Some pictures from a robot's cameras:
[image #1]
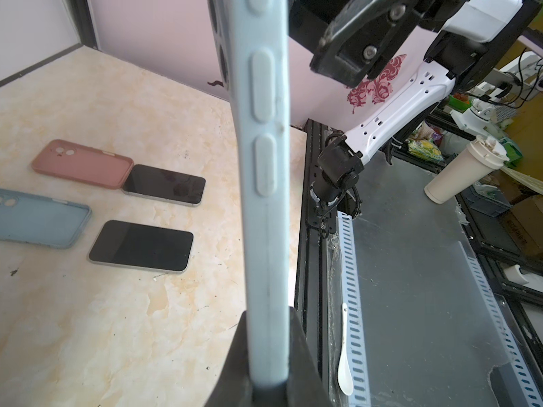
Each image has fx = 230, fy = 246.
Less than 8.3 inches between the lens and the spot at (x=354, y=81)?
Yes.
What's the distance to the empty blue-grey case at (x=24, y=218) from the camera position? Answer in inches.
13.6 inches.
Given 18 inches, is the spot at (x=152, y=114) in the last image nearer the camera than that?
No.
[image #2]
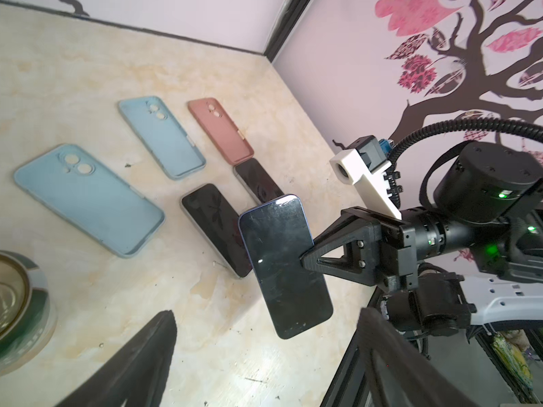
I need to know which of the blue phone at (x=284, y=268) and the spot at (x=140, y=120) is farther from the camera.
The spot at (x=140, y=120).
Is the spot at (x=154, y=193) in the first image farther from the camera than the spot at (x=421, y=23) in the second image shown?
No.
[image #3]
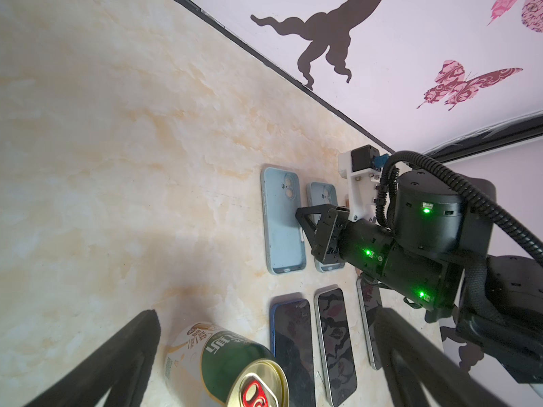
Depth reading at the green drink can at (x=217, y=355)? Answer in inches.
6.7 inches.
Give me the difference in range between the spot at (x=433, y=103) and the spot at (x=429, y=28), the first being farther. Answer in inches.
7.2 inches.
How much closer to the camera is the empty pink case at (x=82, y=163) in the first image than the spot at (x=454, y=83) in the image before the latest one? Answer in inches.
5.3 inches.
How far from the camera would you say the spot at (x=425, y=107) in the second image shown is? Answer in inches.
24.0 inches.
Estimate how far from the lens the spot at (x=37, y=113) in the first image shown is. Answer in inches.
18.0 inches.
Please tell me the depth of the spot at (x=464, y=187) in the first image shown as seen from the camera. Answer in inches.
26.1 inches.
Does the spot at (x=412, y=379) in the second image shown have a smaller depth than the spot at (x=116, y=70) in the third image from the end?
Yes.
